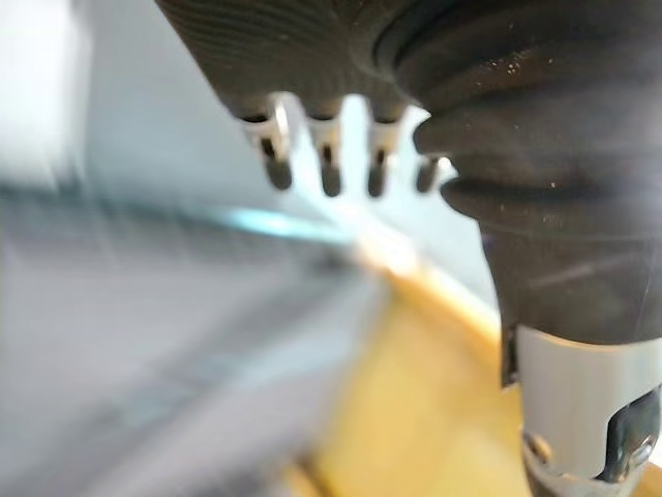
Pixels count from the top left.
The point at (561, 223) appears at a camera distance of 5.5 cm.
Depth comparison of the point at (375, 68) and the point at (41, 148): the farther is the point at (41, 148).
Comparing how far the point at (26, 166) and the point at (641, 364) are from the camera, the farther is the point at (26, 166).
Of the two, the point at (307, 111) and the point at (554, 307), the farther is the point at (307, 111).
